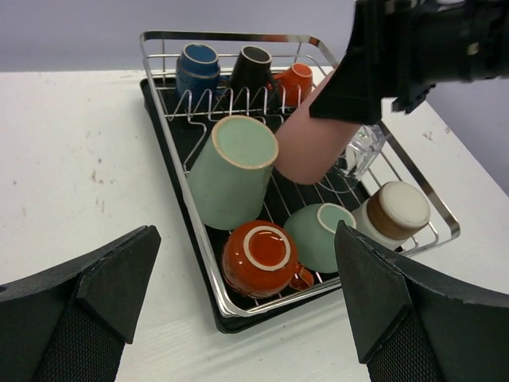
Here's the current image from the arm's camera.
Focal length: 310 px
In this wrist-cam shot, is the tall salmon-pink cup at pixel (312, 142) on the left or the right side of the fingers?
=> right
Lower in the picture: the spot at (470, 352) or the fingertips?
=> the spot at (470, 352)
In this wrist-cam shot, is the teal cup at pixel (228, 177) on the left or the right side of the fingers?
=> left
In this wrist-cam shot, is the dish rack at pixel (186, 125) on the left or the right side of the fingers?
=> left
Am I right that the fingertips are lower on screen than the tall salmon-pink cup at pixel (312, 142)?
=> yes
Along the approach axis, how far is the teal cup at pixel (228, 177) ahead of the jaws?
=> roughly 14.1 cm
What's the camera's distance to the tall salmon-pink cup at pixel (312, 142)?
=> roughly 34.6 cm
